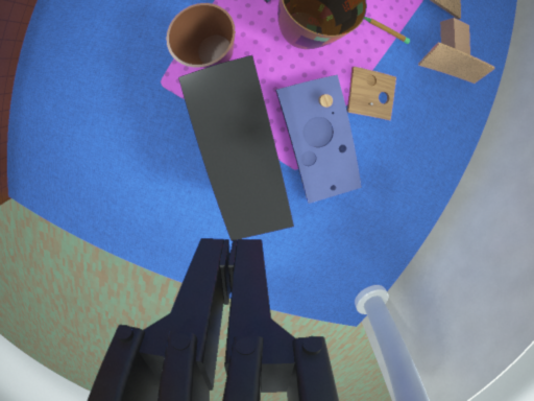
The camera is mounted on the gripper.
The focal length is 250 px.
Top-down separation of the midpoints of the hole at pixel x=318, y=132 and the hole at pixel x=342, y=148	0.052 m
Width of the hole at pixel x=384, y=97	0.023 m
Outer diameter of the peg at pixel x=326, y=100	0.020 m
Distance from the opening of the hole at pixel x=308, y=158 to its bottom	0.005 m
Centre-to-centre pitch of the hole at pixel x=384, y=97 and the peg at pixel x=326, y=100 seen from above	0.116 m
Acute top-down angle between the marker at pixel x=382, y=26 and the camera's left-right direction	17°
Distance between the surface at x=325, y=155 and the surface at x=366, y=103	0.118 m
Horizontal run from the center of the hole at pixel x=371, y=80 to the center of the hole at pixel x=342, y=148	0.134 m
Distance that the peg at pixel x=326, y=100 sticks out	0.014 m
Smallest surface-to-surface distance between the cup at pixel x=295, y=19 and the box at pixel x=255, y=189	0.059 m
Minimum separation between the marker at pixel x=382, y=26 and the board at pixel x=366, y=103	0.074 m
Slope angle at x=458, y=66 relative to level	61°
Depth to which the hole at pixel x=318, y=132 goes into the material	0.007 m
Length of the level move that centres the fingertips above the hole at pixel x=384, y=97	0.246 m
